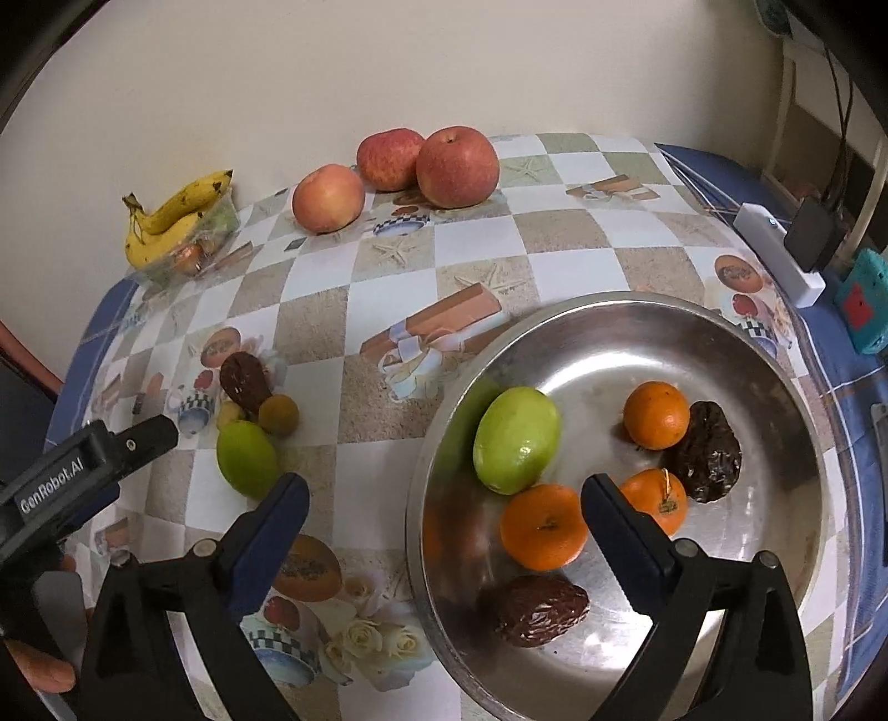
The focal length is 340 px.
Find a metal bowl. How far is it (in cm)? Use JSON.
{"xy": [590, 349], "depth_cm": 17.9}
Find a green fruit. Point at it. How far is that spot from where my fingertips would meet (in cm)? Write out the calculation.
Where the fingertips would meet: at (445, 475), depth ~ 12.9 cm
Green fruit: at (519, 431), depth ~ 14.2 cm
Forward = object depth - fingertip depth = 14.2 - 12.9 = 1.3 cm
Right of the fingertips ~ 3.2 cm
Down from the fingertips ~ -1.5 cm
Distance = sqrt(forward**2 + right**2 + down**2) = sqrt(1.3**2 + 3.2**2 + (-1.5)**2) = 3.8 cm
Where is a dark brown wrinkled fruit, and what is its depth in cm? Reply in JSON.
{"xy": [528, 612], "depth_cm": 11.0}
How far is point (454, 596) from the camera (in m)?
0.126
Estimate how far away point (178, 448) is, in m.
0.216
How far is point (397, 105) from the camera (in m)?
0.308
